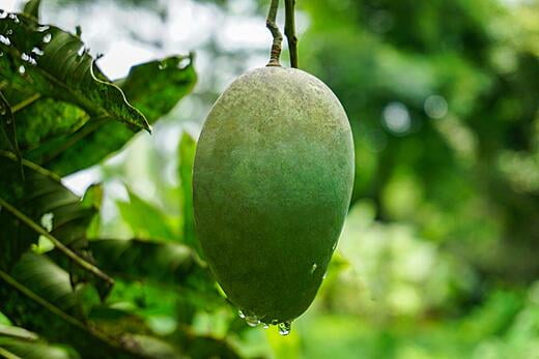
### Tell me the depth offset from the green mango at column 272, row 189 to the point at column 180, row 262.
~251mm.

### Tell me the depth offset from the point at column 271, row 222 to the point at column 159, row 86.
~196mm.

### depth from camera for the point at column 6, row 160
~697mm.

